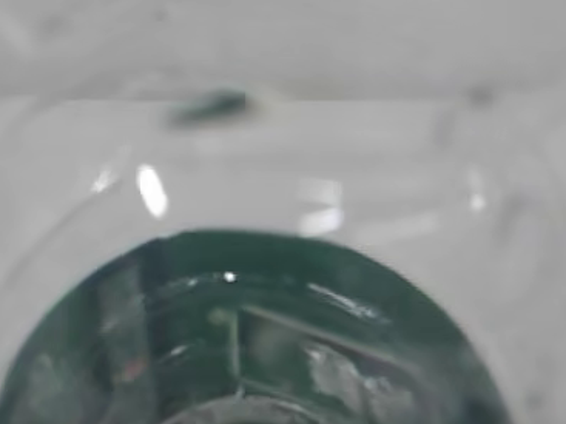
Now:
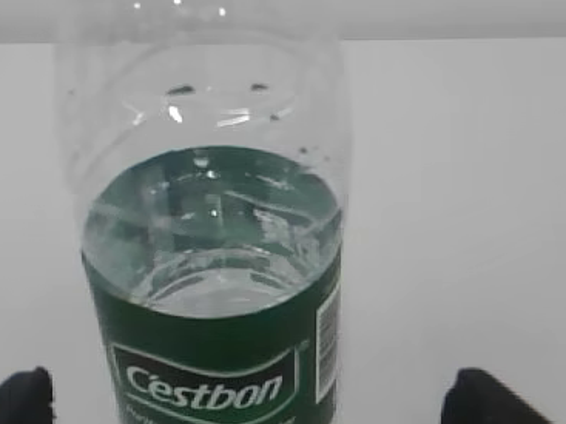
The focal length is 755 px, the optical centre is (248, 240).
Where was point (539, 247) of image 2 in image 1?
out of view
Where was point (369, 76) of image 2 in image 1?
[424, 125]
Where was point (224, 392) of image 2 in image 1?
out of view
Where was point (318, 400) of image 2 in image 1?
out of view
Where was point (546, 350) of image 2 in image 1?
out of view
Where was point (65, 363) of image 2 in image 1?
out of view
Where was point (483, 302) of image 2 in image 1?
out of view
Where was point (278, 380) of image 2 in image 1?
out of view
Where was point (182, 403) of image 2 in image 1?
out of view
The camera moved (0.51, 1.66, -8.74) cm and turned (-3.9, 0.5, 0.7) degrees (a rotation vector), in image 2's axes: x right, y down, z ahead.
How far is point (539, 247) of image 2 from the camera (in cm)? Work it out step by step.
Same point in image 1: out of view, so can't triangulate
Estimated depth: about 27.4 cm
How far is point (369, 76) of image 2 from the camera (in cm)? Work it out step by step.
Same point in image 1: (424, 125)
Lens distortion: small
Without the rotation = (424, 125) rotated by (3.9, -0.5, -0.7) degrees = (418, 70)
Shift in x = 418 - 369 = 49 px
Pixels from centre = 418 - 248 = 170 px
Depth = (focal length * move right - pixels from centre * move ahead) / shift = (755 * 0.51 - 170 * (-8.74)) / 49 = (385.05 - (-1485.8)) / 49 = 1870.85 / 49 = 38.2 cm
